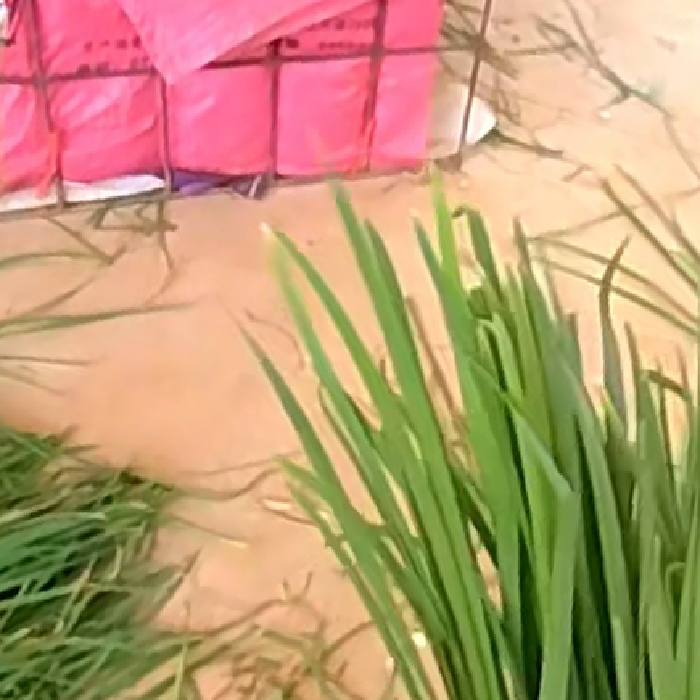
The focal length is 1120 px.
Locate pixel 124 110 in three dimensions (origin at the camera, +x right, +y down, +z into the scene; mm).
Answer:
(-292, -313, 1439)

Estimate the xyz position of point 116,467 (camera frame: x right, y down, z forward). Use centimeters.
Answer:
(-24.4, 12.1, 118.4)

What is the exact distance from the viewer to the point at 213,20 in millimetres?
1301

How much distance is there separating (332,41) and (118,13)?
286 millimetres

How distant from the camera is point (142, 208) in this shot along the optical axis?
1510mm

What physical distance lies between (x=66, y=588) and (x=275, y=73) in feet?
2.453

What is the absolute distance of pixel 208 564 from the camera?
1104 millimetres

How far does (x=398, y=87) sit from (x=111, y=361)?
559 millimetres

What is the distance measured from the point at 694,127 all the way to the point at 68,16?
1075 millimetres

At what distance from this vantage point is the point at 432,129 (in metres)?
1.660

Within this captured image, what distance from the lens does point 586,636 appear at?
0.357 m

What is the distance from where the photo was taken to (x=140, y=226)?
1.483 m

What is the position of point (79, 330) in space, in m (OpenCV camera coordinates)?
(-0.321, -0.025, 1.334)

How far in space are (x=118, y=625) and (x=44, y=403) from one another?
0.972ft

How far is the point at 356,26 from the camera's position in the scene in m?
1.471

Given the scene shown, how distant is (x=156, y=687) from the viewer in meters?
1.020

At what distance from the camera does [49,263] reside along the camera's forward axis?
144.6 cm
